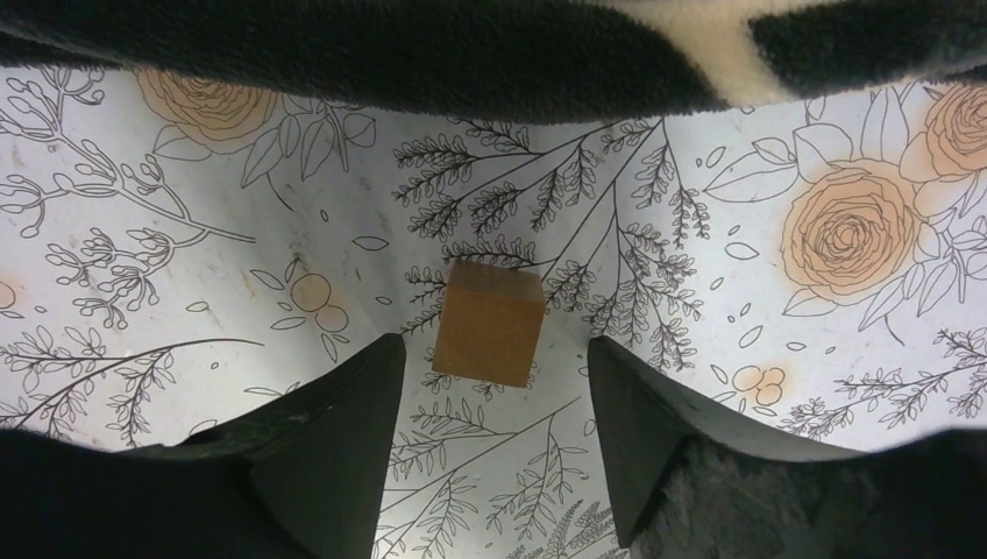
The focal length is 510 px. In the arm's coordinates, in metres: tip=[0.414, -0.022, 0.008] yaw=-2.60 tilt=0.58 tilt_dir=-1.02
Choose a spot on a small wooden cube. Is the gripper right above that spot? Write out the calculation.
Small wooden cube: pixel (491, 319)
Going straight down, the gripper lands at: (495, 347)
Error right in the picture ≈ -0.001 m
Error up in the picture ≈ 0.016 m
Picture right, in the arm's axes = (cos(yaw), sin(yaw)) = (cos(-2.60), sin(-2.60)) = (-0.857, -0.516)
Picture up, in the arm's axes = (-sin(yaw), cos(yaw)) = (0.516, -0.857)
Move = error right × picture right + error up × picture up = -0.001 × (-0.857, -0.516) + 0.016 × (0.516, -0.857) = (0.009, -0.013) m
New position = tip + move = (0.414, -0.022) + (0.009, -0.013) = (0.423, -0.035) m
Length of the move = √(0.009² + (-0.013)²) = 0.016 m
Lined up (within 0.02 m)? 0.016 < 0.02, so yes
